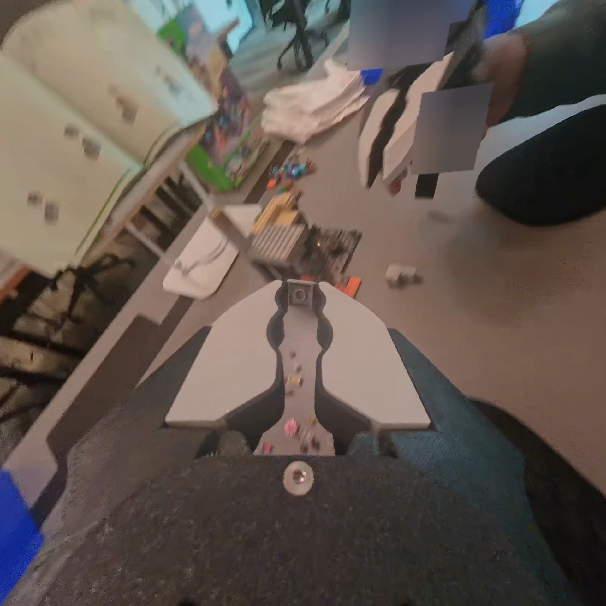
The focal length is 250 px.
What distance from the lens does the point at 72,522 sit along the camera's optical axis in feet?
0.149

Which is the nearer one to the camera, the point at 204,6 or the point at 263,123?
the point at 263,123

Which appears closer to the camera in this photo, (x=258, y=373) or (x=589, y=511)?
(x=258, y=373)

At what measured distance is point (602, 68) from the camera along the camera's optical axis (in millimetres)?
234

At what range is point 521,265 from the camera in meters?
0.272

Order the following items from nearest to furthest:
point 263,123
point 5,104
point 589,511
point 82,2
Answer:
point 589,511, point 5,104, point 82,2, point 263,123

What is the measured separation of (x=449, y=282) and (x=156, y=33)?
2.055ft

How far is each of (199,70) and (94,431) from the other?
0.657m

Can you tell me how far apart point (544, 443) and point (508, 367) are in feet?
0.209

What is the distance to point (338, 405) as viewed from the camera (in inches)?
2.67

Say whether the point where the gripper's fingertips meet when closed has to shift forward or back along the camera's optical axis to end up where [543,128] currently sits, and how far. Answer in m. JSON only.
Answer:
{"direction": "forward", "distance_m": 0.202}

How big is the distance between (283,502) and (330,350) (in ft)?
0.147

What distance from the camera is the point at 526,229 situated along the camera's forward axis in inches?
11.37

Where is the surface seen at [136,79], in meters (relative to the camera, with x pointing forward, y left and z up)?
(0.358, 0.234, 0.315)

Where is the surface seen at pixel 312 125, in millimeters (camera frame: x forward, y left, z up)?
(556, -21, 388)

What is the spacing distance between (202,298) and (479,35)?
44.9cm

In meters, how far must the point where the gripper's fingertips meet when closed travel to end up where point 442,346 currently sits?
0.198

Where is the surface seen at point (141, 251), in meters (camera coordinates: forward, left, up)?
(2.248, 1.430, 0.459)

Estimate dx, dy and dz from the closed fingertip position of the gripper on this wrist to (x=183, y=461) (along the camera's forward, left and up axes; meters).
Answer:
(-0.089, 0.024, -0.043)

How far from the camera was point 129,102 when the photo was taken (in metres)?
0.347

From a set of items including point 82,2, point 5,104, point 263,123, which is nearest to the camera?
point 5,104

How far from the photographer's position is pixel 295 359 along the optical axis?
326mm

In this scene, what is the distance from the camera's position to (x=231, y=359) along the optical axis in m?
0.080

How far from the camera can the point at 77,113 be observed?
1.098 feet

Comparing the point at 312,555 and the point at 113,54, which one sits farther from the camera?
the point at 113,54

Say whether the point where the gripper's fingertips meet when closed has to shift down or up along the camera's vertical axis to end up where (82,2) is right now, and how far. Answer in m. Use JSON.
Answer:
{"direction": "up", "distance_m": 0.390}

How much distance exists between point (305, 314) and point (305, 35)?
3.604 metres
